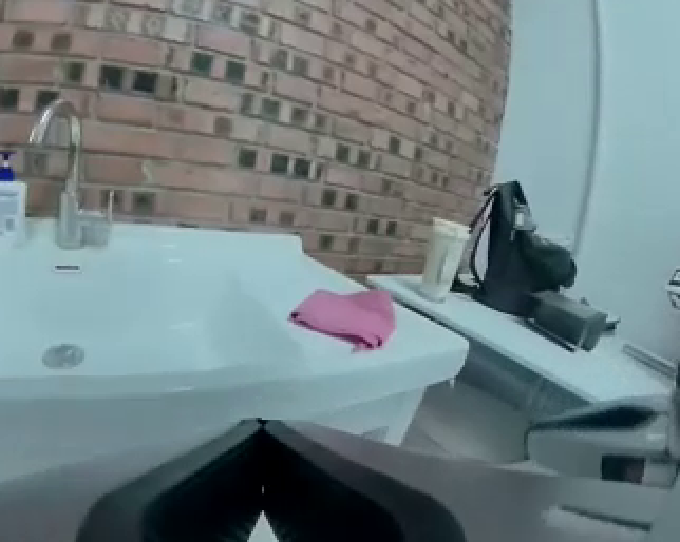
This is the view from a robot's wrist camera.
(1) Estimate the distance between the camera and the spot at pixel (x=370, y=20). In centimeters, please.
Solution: 74.9
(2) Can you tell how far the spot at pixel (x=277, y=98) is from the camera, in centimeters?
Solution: 67.0
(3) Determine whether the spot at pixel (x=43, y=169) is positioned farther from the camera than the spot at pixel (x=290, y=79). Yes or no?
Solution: No
